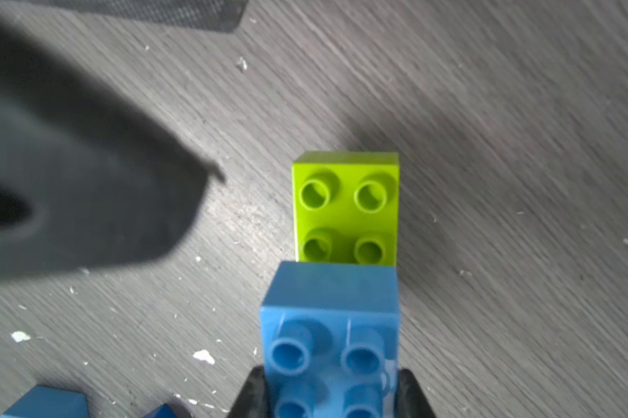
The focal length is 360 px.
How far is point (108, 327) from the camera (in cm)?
17.9
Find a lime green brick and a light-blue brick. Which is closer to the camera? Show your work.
Lime green brick: pixel (343, 184), depth ~ 9.4 cm
Light-blue brick: pixel (328, 309), depth ~ 7.4 cm
Depths: 7.4 < 9.4
Answer: light-blue brick
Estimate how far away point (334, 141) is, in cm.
13.9
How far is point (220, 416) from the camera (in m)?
0.18
